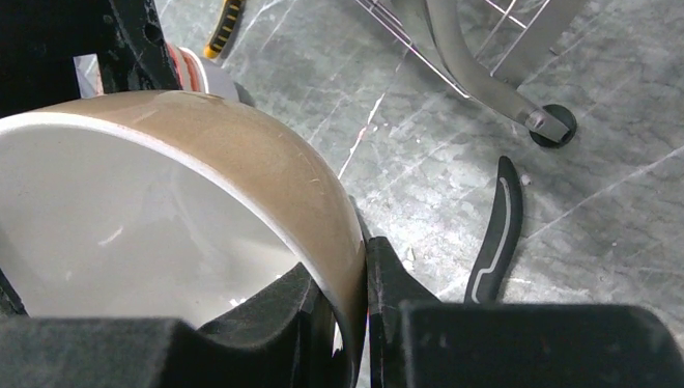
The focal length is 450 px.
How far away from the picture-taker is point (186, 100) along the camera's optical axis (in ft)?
0.397

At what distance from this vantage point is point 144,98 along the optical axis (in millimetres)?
119

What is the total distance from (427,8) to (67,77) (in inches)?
5.81

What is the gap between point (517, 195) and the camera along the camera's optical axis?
0.243 metres

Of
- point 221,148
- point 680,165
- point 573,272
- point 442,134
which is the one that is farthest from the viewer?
point 442,134

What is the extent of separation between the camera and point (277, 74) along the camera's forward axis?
1.266ft

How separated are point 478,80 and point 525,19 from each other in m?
0.141

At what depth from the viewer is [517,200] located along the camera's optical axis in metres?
0.242

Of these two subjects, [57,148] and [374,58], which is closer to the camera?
[57,148]

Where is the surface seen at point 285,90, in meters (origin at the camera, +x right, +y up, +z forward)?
(-0.047, 0.086, 0.379)

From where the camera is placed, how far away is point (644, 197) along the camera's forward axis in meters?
0.209

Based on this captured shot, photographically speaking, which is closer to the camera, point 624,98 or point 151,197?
point 151,197

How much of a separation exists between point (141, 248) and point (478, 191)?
18.4cm

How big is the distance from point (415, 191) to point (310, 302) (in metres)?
0.213

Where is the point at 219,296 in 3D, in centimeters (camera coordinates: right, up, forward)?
(-4.8, -4.0, 18.1)

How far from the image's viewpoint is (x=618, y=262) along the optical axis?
0.215 metres

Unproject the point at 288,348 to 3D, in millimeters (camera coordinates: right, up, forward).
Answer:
(-7, -21, 63)

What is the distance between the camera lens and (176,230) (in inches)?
6.78

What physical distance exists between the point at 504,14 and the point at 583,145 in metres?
0.092

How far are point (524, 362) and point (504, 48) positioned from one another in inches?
10.18

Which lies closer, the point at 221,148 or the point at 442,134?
the point at 221,148

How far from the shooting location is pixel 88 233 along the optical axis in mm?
156

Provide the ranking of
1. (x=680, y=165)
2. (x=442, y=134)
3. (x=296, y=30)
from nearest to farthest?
(x=680, y=165) < (x=442, y=134) < (x=296, y=30)
